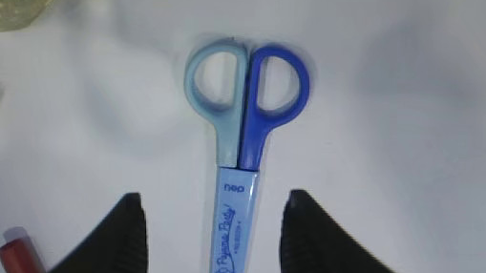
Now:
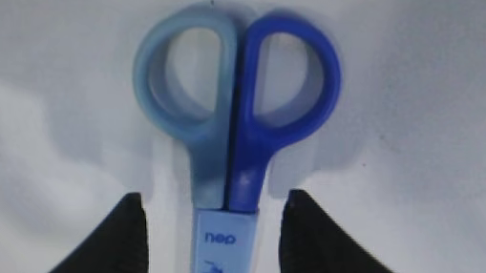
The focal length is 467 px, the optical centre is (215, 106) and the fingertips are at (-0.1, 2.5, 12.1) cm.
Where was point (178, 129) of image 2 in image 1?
[209, 114]
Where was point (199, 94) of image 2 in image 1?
[223, 93]
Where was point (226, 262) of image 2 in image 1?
[238, 205]
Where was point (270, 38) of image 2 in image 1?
[267, 59]
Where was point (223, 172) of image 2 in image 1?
[237, 143]
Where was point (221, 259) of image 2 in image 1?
[235, 203]
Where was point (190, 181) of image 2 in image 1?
[215, 152]
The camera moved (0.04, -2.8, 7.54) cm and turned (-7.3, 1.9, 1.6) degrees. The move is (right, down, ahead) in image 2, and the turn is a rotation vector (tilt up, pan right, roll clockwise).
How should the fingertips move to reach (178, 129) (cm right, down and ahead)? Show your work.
In image 1: (209, 114)
Lens distortion: small
Without the rotation = (209, 114) rotated by (7.3, -1.9, -1.6) degrees = (193, 55)
Shift in y = 55 − 129 = -74 px
Pixels from centre = 55 − 106 = -51 px
Depth = (focal length × move down − pixels from centre × move ahead) ÷ shift = (467 × (-2.8) − (-51) × 7.54) ÷ (-74) = (-1307.6 − (-384.54)) ÷ (-74) = -923.06 ÷ (-74) = 12.5 cm
Right of the camera = (x − centre x) × depth ÷ focal length = (178 − 215) × 12.5 ÷ 467 = -1.0 cm
Down from the camera = (y − centre y) × depth ÷ focal length = (129 − 106) × 12.5 ÷ 467 = 0.6 cm
From the fingertips = (right, down, depth) − fingertips = (-1.0, 0.6, 12.5) − (-0.1, 2.5, 12.1) = (-0.9, -1.9, 0.4) cm
Is that point where the fingertips would close? maybe
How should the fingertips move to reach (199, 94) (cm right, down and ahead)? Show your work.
In image 1: (223, 93)
Lens distortion: small
Without the rotation = (223, 93) rotated by (7.3, -1.9, -1.6) degrees = (206, 33)
Shift in y = 33 − 94 = -61 px
Pixels from centre = 33 − 106 = -73 px
Depth = (focal length × move down − pixels from centre × move ahead) ÷ shift = (467 × (-2.8) − (-73) × 7.54) ÷ (-61) = (-1307.6 − (-550.42)) ÷ (-61) = -757.18 ÷ (-61) = 12.4 cm
Right of the camera = (x − centre x) × depth ÷ focal length = (199 − 215) × 12.4 ÷ 467 = -0.4 cm
Down from the camera = (y − centre y) × depth ÷ focal length = (94 − 106) × 12.4 ÷ 467 = -0.3 cm
From the fingertips = (right, down, depth) − fingertips = (-0.4, -0.3, 12.4) − (-0.1, 2.5, 12.1) = (-0.3, -2.8, 0.3) cm
Is that point where the fingertips would close? no
